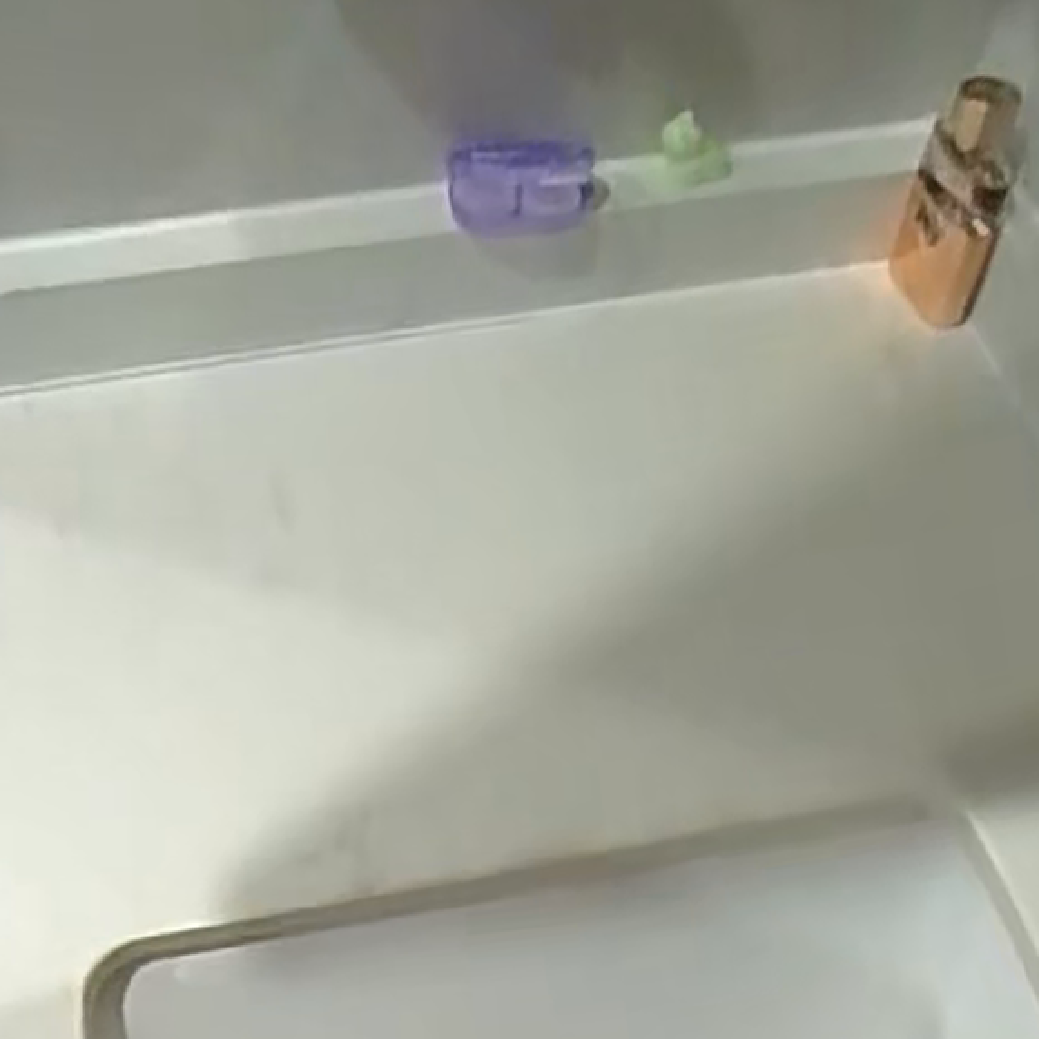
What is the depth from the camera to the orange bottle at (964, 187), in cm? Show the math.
Edges: (995, 77), (922, 321)
Actual size across the line of sight ~ 11.0 cm
Apparent size = sqrt((995 - 922)**2 + (321 - 77)**2) = 255 px
Focal length ~ 1420 px
Distance = focal length * actual size / apparent size = 1420 * 11.0 / 255 = 61.3 cm
